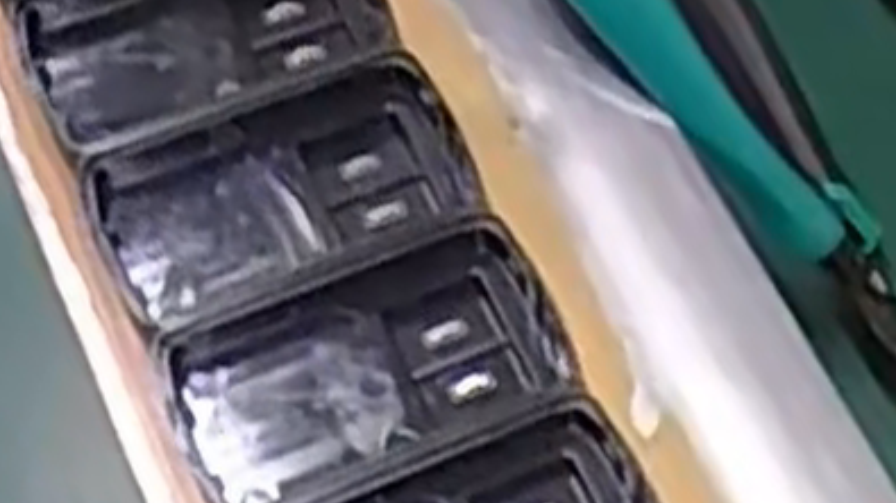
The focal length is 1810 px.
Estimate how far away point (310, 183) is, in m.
0.340
